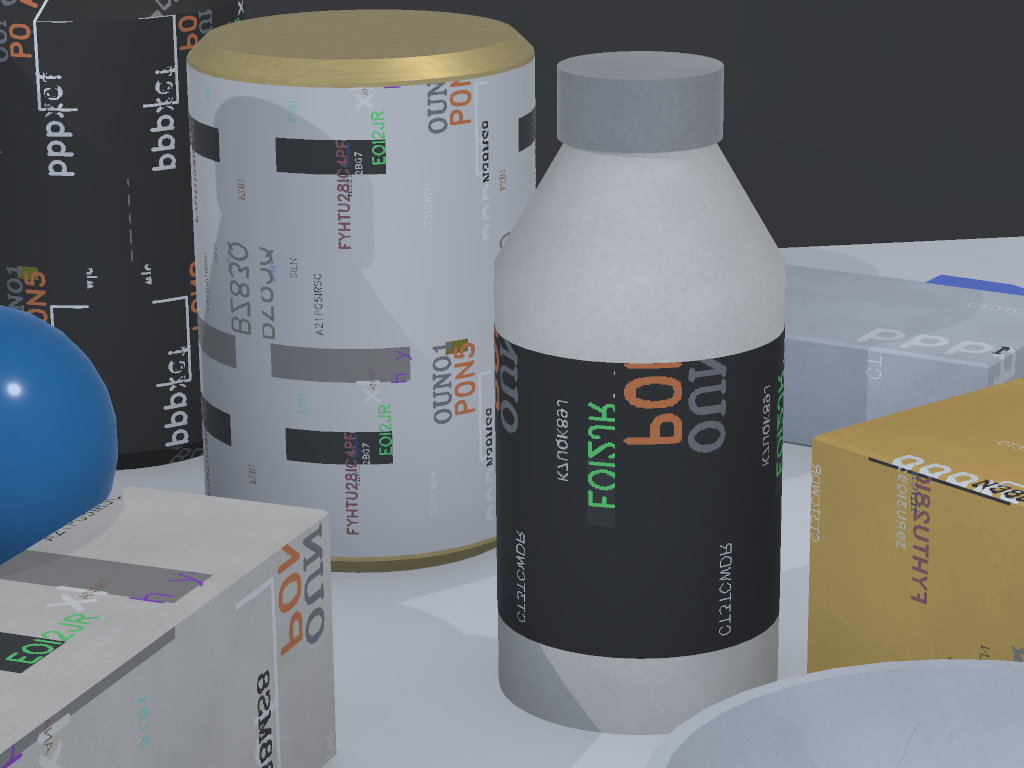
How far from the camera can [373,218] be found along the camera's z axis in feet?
1.825

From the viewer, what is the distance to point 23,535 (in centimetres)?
55.2

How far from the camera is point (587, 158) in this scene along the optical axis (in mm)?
486

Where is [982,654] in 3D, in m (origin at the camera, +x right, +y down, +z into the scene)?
(0.079, 0.045, 0.458)

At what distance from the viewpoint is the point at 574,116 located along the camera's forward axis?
485 millimetres

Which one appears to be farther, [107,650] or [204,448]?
[204,448]

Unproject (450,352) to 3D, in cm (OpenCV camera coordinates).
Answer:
(-1.3, -0.7, 56.9)

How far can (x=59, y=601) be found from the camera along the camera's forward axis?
17.15 inches

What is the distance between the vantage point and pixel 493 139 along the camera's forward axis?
22.23 inches

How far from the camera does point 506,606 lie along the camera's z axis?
1.676ft

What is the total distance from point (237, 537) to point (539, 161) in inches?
25.91

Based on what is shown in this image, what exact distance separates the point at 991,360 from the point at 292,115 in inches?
7.19

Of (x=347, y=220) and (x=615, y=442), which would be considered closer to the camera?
(x=615, y=442)

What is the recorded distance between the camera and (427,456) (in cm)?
57.3

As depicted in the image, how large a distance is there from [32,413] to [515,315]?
0.374ft

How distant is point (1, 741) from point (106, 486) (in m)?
0.187

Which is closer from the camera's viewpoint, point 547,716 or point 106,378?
point 547,716
